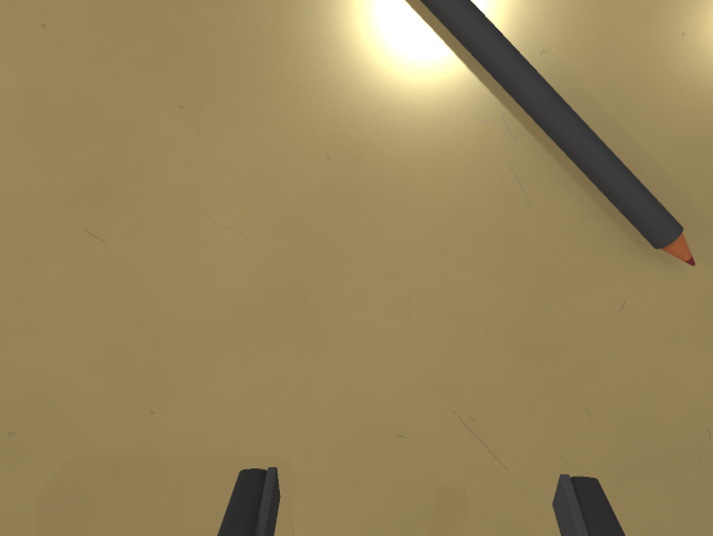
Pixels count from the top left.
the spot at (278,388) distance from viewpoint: 0.206 meters
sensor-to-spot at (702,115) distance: 0.203 meters
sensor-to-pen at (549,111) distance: 0.190 meters
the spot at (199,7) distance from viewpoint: 0.192 meters
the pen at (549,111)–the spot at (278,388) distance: 0.128 meters
